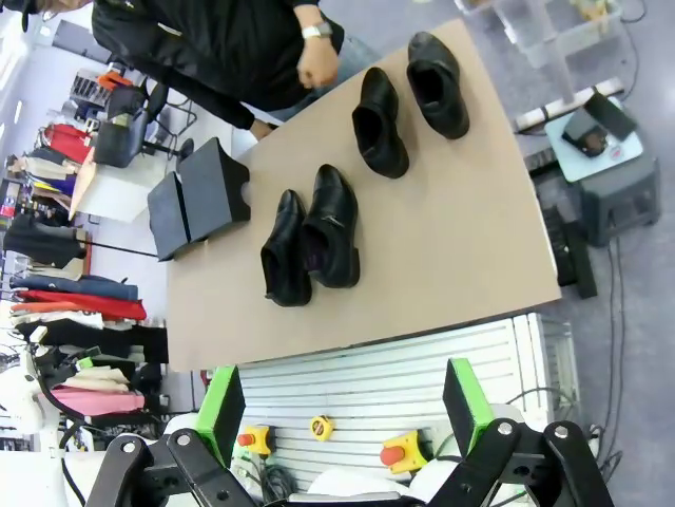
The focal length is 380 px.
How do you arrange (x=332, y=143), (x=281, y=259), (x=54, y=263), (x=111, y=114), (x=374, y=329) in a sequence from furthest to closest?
(x=111, y=114) → (x=54, y=263) → (x=332, y=143) → (x=281, y=259) → (x=374, y=329)

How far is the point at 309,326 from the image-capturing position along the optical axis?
0.814 m

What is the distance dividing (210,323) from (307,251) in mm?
506

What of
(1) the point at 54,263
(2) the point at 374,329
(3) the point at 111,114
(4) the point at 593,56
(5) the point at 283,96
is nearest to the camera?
(2) the point at 374,329

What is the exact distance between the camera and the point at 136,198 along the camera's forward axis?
3865 millimetres

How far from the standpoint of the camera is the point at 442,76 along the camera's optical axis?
58.7 cm

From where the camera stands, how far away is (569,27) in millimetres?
1215

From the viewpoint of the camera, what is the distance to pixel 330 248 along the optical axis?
69.9 cm

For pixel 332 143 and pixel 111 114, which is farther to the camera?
pixel 111 114

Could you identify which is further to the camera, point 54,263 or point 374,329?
point 54,263

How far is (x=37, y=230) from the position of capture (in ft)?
5.558

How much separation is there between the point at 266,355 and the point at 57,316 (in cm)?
146.7

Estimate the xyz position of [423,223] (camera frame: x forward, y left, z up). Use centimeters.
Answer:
(66.8, -15.4, 6.8)

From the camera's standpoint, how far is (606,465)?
0.930m

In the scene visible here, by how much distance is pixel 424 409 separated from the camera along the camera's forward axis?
0.752 meters

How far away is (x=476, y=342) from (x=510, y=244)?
0.778 ft

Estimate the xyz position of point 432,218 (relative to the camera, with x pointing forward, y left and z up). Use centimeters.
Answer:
(65.8, -16.9, 7.6)

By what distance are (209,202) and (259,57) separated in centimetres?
41.7

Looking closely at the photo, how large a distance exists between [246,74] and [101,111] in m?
7.908

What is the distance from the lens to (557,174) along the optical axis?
121.4 centimetres

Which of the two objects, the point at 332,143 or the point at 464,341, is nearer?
the point at 464,341

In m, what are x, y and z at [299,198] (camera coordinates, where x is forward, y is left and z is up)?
(0.887, 0.090, 0.149)

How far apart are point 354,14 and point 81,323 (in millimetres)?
2454
